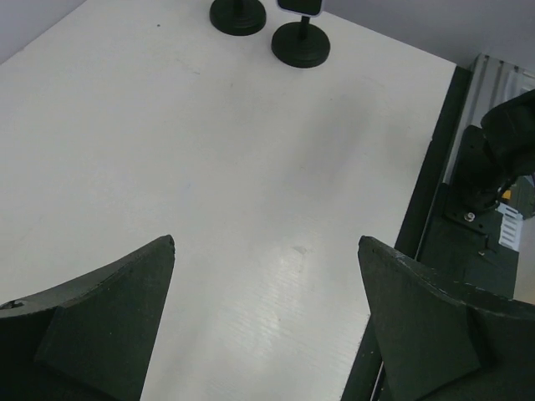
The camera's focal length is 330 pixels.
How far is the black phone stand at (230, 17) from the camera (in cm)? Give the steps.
Real size ≈ 10.6 cm
Edges: (210, 17), (265, 17)
Size in the image = 265 − 210 = 55 px
Depth = focal length × real size / size in the image = 330 × 10.6 / 55 = 63.6 cm
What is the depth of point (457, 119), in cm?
58.5
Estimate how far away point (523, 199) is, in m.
0.515
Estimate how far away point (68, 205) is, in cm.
44.6
